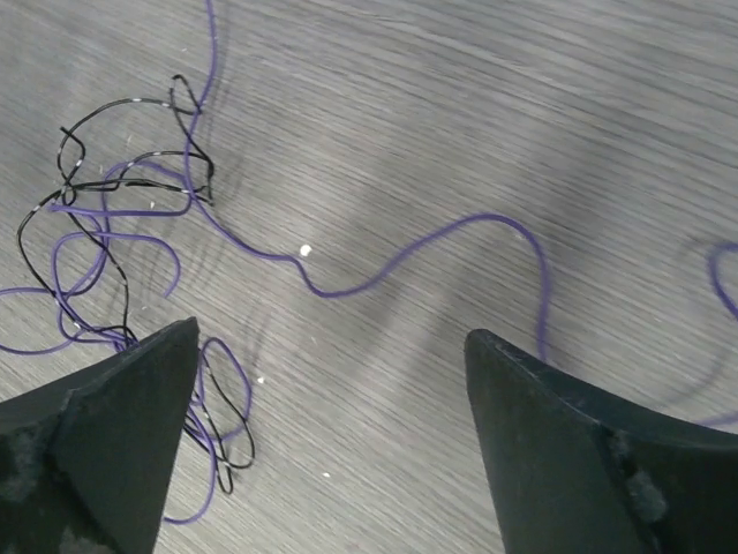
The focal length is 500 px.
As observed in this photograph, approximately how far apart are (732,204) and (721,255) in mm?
15

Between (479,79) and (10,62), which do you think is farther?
(10,62)

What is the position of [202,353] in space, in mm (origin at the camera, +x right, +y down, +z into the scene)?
(-77, 36, 226)

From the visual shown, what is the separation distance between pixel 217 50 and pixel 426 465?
189 mm

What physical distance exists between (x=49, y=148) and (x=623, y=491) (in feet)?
0.907

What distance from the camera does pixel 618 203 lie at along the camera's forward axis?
16.5 centimetres

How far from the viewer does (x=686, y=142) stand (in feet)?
0.515

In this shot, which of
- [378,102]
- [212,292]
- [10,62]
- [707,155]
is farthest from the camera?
[10,62]

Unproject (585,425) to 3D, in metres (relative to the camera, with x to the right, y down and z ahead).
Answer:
(0.033, 0.023, 0.078)

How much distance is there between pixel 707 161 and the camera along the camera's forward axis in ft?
0.512

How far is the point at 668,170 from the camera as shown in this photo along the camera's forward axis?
0.523 feet

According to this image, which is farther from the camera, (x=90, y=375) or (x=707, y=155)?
(x=707, y=155)

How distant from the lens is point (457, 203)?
0.181 metres

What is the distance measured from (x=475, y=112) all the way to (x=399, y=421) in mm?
120

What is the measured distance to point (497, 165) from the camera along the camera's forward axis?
17.5 cm

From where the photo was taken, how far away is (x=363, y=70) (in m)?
0.185

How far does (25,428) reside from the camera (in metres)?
0.067

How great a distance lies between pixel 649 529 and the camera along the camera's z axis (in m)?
0.064

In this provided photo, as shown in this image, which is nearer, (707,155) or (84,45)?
(707,155)

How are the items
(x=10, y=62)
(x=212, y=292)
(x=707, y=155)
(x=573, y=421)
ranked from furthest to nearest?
(x=10, y=62), (x=212, y=292), (x=707, y=155), (x=573, y=421)

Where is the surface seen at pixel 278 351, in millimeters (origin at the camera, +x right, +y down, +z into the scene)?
(-39, 32, 213)

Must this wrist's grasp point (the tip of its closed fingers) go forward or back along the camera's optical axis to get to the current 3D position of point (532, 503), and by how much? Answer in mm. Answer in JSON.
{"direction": "back", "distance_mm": 53}

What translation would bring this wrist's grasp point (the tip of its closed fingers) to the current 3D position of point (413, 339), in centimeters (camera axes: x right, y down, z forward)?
(2.9, 0.7, 4.4)

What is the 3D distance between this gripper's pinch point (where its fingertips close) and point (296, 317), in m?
0.062

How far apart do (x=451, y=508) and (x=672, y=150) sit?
0.148 m

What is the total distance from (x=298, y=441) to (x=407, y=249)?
9.7 centimetres

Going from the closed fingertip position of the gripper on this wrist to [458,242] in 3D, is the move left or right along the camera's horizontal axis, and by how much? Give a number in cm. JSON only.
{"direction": "right", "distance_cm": 4.4}
